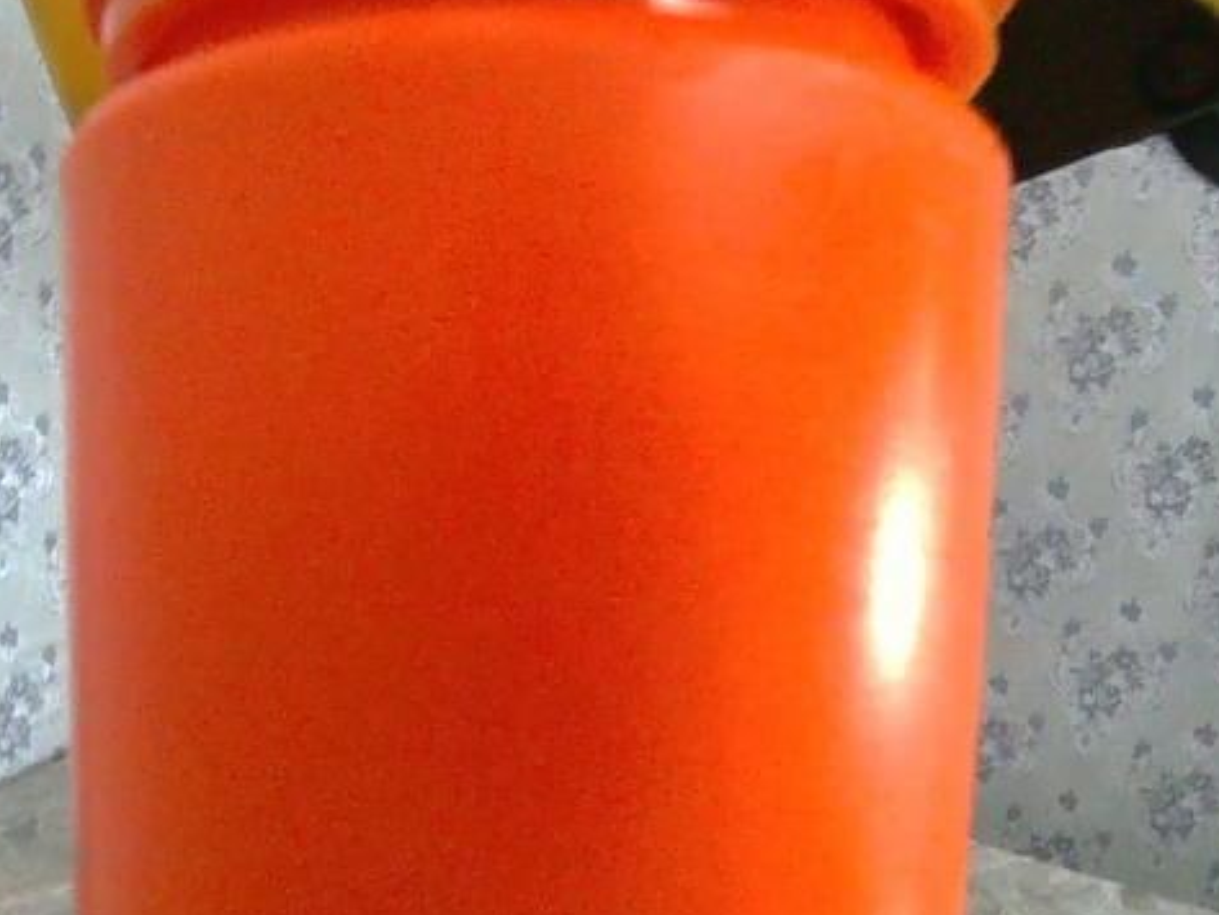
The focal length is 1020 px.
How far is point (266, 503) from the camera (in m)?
0.046
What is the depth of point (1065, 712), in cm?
63.3
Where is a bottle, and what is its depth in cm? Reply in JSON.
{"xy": [524, 630], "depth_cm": 4.5}
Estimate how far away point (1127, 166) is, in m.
0.555
